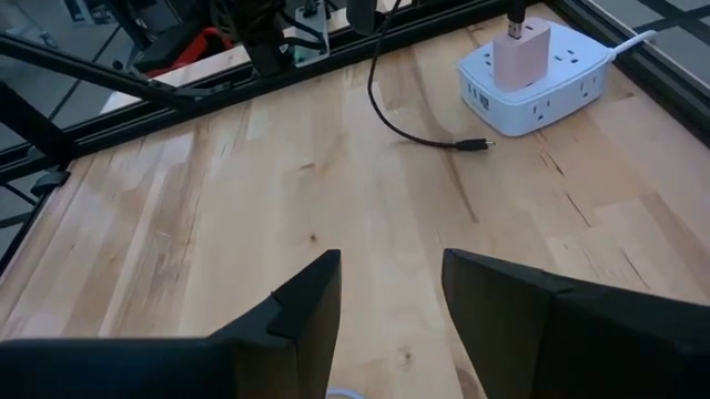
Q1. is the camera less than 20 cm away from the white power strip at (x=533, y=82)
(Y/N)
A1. N.

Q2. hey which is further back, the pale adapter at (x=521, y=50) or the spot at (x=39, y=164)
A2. The spot at (x=39, y=164).

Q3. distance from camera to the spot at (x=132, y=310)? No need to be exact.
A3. 34 cm.

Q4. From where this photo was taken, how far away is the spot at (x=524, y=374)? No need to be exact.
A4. 6 cm.

